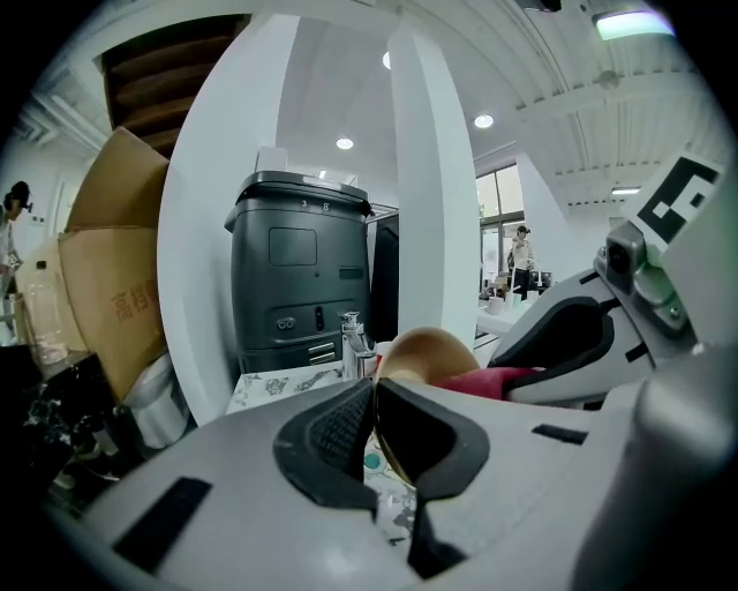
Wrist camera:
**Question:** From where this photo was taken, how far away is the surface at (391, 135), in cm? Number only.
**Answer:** 304.1

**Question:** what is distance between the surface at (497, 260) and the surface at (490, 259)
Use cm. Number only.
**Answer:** 25.1

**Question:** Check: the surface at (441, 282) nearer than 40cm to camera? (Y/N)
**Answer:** N

